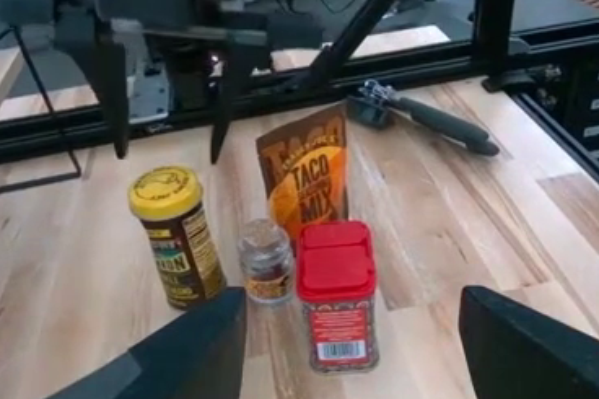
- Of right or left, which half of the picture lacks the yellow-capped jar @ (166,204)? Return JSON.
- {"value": "right"}
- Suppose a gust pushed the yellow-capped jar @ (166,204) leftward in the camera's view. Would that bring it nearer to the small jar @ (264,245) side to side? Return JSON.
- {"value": "no"}
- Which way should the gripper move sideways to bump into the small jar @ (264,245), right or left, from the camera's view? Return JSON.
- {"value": "left"}
